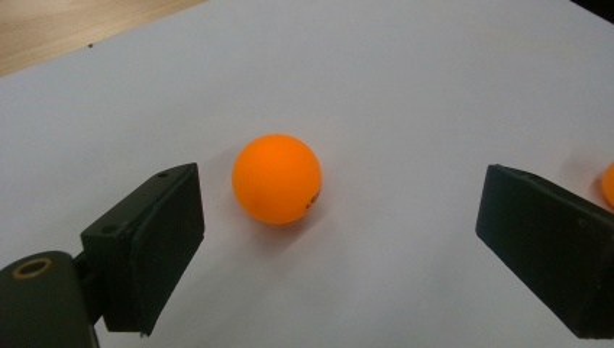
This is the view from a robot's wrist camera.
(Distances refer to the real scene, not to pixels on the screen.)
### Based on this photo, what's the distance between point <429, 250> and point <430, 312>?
1.2 inches

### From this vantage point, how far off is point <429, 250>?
6.3 inches

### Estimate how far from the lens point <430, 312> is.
5.7 inches

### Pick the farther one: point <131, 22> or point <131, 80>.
Point <131, 22>

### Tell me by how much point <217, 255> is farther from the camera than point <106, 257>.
3.2 inches

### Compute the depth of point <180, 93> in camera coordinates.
7.3 inches

